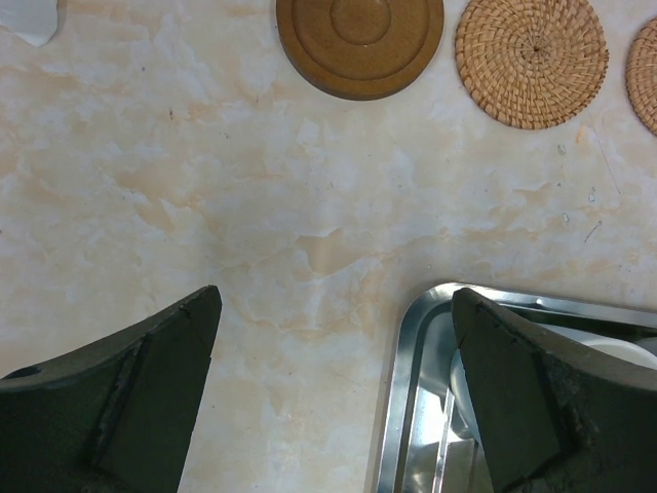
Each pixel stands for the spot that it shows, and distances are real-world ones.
spatial distance pixel [217, 357] to pixel [308, 143]:
0.151 m.
spatial distance pixel [539, 202] to pixel [68, 226]:
0.310 m.
spatial distance pixel [392, 65] to pixel [459, 115]:
0.056 m.
pixel [217, 357] distance from lens:
0.255 m.
pixel [68, 226] z-depth:
0.251 m.
measured depth of pixel [308, 143]:
0.263 m.
